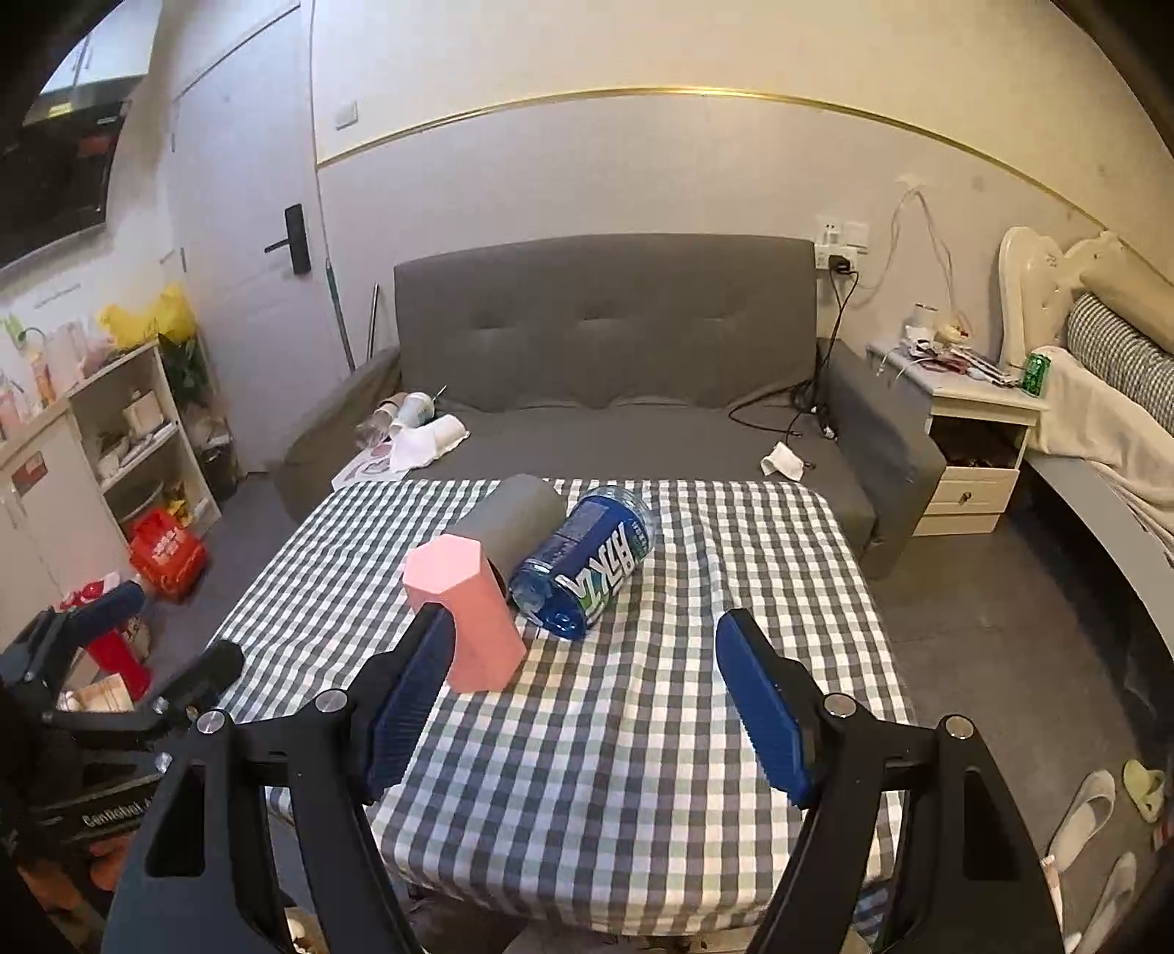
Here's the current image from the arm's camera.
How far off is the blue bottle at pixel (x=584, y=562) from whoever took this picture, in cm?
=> 29.4 centimeters
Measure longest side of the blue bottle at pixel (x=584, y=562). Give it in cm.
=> 12.4 centimeters
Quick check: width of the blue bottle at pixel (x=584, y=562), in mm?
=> 58 millimeters
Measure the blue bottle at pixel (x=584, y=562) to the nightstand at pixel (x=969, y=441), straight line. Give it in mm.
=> 1322 millimeters
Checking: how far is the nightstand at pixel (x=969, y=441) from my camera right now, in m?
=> 0.968 meters
